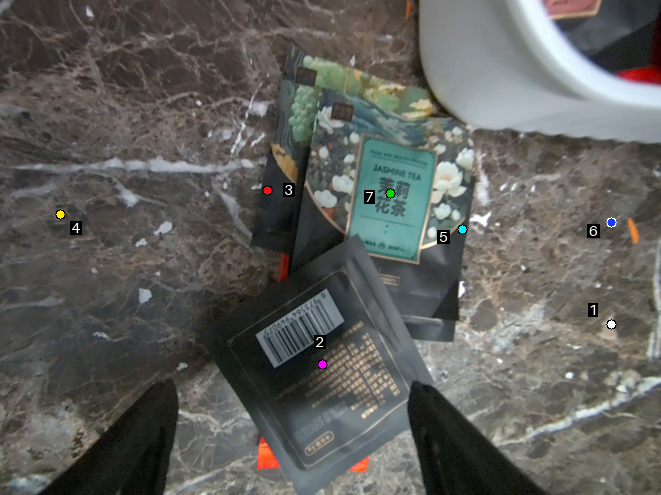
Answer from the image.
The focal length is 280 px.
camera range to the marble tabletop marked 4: 0.11 metres
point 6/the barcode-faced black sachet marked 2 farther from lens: point 6
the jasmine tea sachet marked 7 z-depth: 0.13 metres
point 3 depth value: 0.13 metres
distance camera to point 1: 0.19 metres
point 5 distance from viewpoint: 0.14 metres
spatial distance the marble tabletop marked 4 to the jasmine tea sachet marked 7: 0.15 metres
